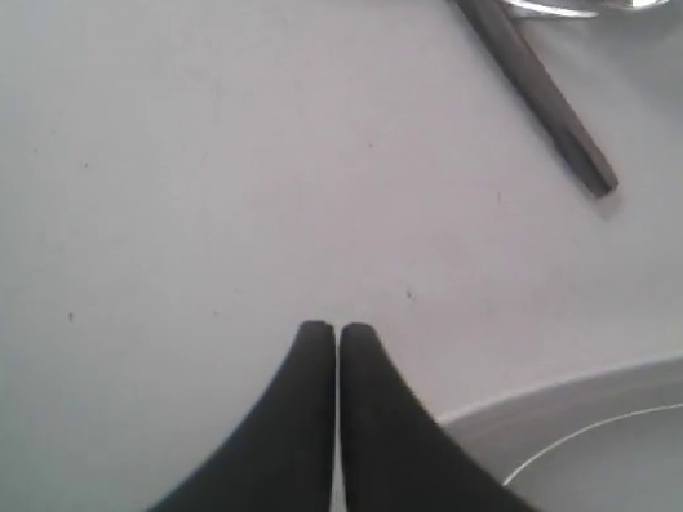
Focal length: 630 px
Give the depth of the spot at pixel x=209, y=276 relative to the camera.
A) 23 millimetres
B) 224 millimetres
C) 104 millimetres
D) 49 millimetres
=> B) 224 millimetres
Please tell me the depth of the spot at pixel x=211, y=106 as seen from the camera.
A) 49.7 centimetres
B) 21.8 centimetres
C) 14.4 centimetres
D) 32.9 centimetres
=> B) 21.8 centimetres
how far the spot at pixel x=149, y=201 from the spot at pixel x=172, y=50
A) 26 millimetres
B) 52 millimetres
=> B) 52 millimetres
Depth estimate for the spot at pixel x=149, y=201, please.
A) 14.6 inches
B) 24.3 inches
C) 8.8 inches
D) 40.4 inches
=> C) 8.8 inches
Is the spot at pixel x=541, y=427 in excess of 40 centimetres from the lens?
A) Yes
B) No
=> B) No
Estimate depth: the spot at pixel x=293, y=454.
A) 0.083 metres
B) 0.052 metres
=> A) 0.083 metres
